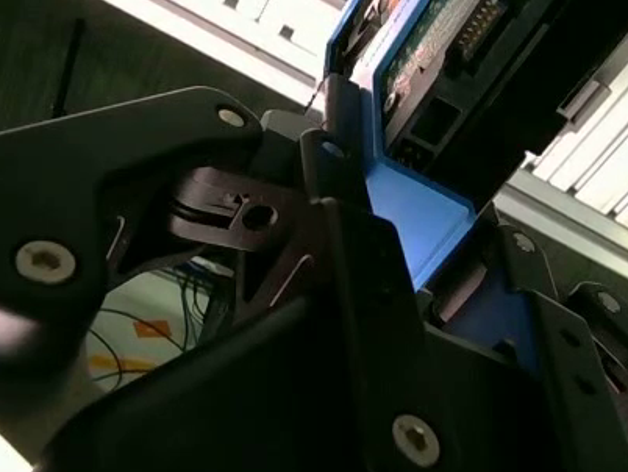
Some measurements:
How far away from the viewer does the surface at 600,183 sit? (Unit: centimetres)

About 44.3 cm.

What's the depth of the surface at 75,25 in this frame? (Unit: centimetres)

Its depth is about 123.2 cm.

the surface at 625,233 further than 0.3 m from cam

yep

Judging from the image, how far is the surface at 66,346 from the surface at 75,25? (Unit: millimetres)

Best guess: 1319 mm.

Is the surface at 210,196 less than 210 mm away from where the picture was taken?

yep

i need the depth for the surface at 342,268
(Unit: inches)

Estimated at 3.4 in.

